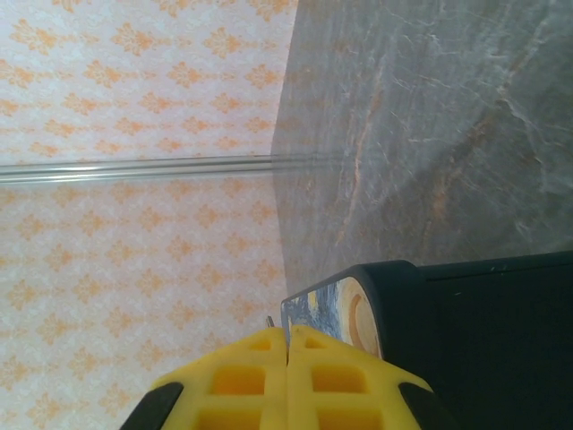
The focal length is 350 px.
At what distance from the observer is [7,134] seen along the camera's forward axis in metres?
0.651

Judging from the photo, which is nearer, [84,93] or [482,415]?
[482,415]

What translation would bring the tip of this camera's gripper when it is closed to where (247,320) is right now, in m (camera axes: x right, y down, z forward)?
(-0.091, 0.194, 0.647)

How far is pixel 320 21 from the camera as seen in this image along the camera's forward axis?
1.181 feet

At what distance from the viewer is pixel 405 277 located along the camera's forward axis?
7.8 centimetres

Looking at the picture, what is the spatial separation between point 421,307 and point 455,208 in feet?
0.358

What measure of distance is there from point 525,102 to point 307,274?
0.402 metres

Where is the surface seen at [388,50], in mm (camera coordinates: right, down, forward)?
(62, -103, 221)

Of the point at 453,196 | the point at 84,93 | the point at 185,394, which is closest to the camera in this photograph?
the point at 185,394

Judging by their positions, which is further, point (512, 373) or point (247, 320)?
point (247, 320)

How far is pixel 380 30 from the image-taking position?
0.229 metres

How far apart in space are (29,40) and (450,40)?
548 millimetres

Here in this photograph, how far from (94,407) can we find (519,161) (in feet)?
2.594

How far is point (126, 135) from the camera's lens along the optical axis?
70.1cm

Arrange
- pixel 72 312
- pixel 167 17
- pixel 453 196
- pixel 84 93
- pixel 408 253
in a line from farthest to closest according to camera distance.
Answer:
pixel 72 312
pixel 84 93
pixel 167 17
pixel 408 253
pixel 453 196

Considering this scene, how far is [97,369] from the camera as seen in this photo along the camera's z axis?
0.671 m

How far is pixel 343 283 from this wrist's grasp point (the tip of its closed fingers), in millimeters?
22

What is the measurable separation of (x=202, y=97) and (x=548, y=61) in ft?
1.896

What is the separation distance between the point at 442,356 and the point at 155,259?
75.9 cm

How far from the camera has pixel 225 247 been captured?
2.577 ft

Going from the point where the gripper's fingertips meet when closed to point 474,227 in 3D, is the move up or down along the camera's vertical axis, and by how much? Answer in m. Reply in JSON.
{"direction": "up", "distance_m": 0.028}

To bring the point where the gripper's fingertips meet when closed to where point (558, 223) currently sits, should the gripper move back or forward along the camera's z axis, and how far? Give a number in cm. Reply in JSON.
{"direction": "forward", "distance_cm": 2.2}

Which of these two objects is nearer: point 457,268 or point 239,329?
point 457,268

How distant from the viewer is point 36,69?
516 millimetres

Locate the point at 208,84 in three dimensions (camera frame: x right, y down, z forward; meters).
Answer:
(-0.138, -0.215, 0.589)

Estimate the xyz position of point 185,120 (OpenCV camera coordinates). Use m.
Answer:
(-0.203, -0.178, 0.679)

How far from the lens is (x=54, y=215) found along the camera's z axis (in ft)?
2.479
